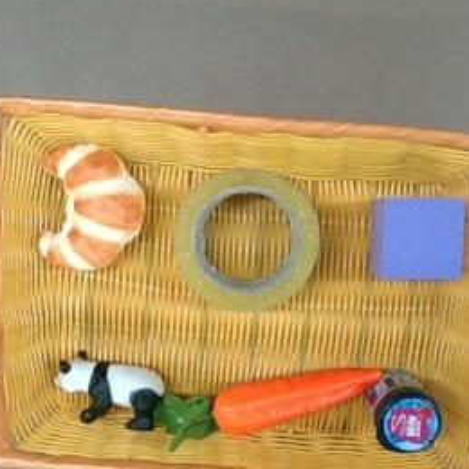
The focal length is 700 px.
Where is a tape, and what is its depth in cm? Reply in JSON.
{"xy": [190, 244], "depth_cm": 53.6}
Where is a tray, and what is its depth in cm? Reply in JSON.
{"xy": [244, 125], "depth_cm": 51.5}
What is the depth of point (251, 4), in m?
0.562
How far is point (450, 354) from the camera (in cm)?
57.7
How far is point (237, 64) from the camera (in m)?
0.569
